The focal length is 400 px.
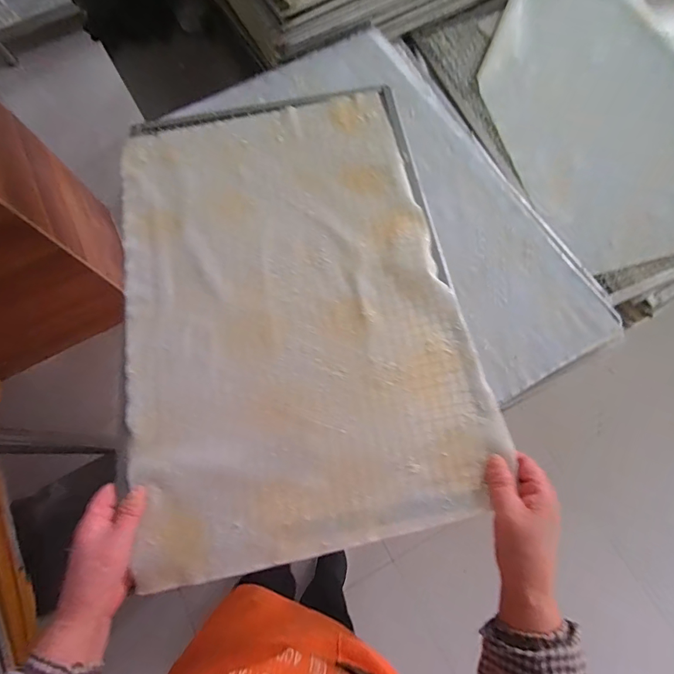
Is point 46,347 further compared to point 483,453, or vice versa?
point 46,347

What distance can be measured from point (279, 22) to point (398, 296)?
1.600 feet

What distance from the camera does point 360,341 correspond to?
1.496 feet

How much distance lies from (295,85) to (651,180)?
1.887 feet

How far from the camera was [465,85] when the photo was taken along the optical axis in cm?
70.0

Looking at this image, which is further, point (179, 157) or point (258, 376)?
point (179, 157)

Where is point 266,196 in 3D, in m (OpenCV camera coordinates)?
(-0.096, -0.193, 0.553)

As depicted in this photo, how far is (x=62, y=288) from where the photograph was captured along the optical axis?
1.193 m

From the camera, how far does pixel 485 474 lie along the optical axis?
15.27 inches

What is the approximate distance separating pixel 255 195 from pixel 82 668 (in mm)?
529

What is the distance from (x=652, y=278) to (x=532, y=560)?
461mm

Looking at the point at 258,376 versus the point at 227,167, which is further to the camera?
the point at 227,167

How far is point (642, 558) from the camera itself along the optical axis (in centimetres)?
164.2

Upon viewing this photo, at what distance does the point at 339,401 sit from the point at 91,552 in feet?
0.873

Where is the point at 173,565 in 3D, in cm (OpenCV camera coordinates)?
(-15.7, 21.9, 38.7)

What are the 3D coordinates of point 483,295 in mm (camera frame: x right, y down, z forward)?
(186, -53, 509)

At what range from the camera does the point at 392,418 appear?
16.41 inches

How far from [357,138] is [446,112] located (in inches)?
5.81

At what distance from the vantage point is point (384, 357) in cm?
44.4

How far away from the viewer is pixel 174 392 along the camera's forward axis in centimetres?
44.6

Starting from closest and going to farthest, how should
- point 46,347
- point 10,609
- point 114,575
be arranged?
1. point 114,575
2. point 10,609
3. point 46,347

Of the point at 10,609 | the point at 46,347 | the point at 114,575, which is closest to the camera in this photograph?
the point at 114,575

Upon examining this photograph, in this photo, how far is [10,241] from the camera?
970 millimetres
